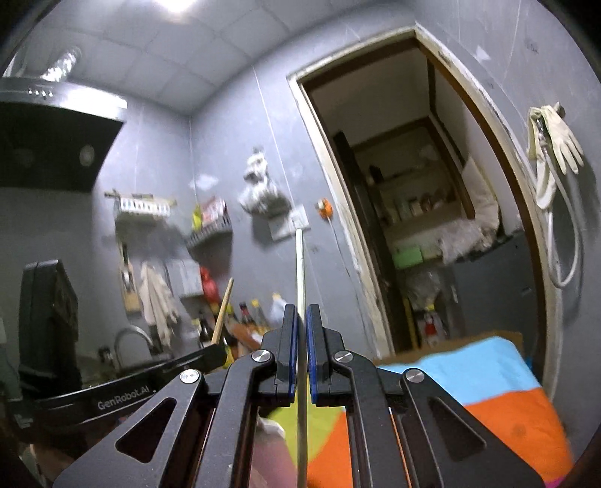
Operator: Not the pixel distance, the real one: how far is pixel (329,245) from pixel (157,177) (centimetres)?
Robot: ~94.4 centimetres
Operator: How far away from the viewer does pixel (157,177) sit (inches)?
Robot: ~39.7 inches
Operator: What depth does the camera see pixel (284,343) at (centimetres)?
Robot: ~8.7 centimetres
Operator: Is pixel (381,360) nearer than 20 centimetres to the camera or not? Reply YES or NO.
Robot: NO
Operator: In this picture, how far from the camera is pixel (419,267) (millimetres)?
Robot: ~1760 millimetres
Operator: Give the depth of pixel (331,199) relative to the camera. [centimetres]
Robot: ~83.2 centimetres
